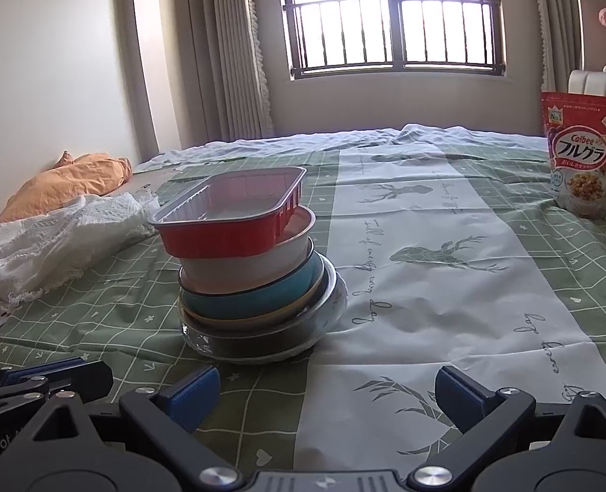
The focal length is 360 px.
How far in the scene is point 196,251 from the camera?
0.290 metres

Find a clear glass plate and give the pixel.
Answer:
(268, 339)

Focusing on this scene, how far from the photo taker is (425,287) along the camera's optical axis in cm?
42.5

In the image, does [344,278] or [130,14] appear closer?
[344,278]

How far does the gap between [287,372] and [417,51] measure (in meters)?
2.366

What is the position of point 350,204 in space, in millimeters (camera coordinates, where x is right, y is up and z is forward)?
(92, 82, 711)

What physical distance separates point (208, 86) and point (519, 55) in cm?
208.7

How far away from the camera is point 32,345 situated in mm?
406

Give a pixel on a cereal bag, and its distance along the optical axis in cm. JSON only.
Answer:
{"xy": [583, 153], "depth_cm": 55.7}

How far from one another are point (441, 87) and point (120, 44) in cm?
191.2

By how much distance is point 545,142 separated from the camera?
1166mm

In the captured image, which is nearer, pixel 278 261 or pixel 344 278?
pixel 278 261

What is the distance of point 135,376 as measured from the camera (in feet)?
1.118

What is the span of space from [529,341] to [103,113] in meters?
1.887

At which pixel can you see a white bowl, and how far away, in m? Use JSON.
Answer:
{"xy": [248, 264], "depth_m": 0.301}

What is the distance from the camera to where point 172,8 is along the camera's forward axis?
77.57 inches

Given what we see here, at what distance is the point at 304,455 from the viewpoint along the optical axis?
9.55 inches

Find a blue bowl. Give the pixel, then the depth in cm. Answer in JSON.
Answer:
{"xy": [253, 297], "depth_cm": 31.4}

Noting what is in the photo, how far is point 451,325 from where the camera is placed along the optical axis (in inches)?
14.00

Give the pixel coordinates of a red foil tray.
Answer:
[232, 218]

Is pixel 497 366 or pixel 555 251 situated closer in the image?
pixel 497 366

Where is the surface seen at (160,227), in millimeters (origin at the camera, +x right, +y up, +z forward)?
(-117, 17, 284)
